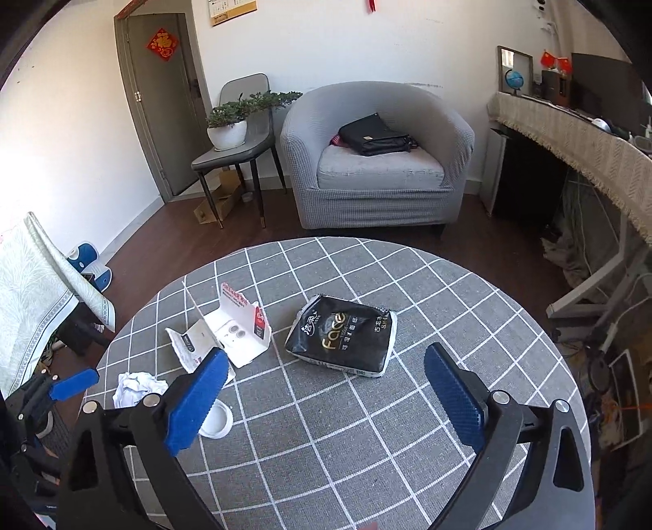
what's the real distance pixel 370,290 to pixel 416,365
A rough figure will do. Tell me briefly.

As the crow flies, pixel 370,290 to pixel 416,365 is 8 cm.

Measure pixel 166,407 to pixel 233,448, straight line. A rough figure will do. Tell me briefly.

Taking depth into account, pixel 166,407 and pixel 233,448 are 11 cm apart.

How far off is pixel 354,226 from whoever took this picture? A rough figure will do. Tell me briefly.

Seen from the camera, pixel 354,226 lies at a depth of 101 cm.

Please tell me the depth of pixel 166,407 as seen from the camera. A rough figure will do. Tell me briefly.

Measured from the camera, pixel 166,407 is 6 cm away.

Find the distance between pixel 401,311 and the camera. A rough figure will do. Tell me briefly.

Looking through the camera, pixel 401,311 is about 20 cm away.

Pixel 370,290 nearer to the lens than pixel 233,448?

no

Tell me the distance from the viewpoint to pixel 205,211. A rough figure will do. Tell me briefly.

The z-distance from the camera to pixel 205,211 is 150 cm.

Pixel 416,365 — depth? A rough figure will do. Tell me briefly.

From where the picture was taken, pixel 416,365 is about 17 cm away.

